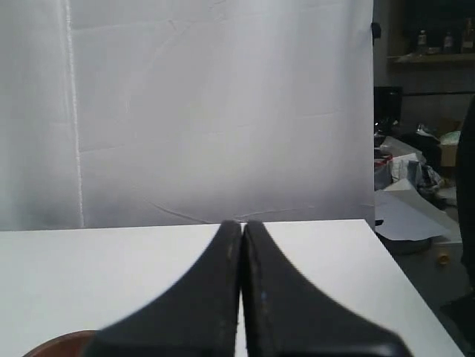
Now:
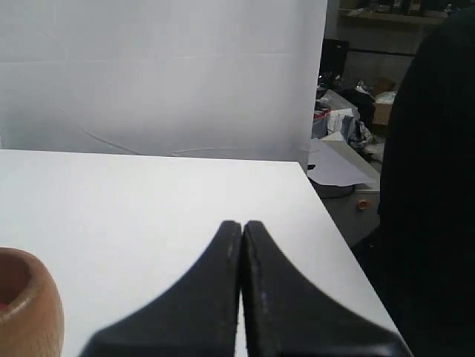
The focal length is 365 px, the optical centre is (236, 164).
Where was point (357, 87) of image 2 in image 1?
[418, 130]
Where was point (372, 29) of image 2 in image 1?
[425, 72]
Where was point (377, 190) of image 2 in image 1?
[457, 241]
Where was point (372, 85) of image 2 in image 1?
[434, 127]
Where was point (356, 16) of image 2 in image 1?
[406, 62]
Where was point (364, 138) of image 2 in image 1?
[435, 183]
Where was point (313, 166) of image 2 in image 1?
[381, 221]
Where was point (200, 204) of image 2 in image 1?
hidden
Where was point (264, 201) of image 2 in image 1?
[333, 265]
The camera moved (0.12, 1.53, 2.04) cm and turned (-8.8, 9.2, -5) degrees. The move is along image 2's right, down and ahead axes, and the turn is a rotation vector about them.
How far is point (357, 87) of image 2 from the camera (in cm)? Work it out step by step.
Same point in image 1: (418, 130)
Lens distortion: small
Corrected for the turn = (418, 130) rotated by (8.8, -9.2, 5) degrees = (357, 89)
Disparity in y = 89 - 87 = 2 px, too small to triangulate
Depth ≈ 300.4 cm
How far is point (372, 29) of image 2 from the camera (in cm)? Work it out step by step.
Same point in image 1: (425, 72)
Lens distortion: small
Corrected for the turn = (425, 72) rotated by (8.8, -9.2, 5) degrees = (372, 33)
Disparity in y = 33 - 29 = 4 px, too small to triangulate
Depth ≈ 291.1 cm
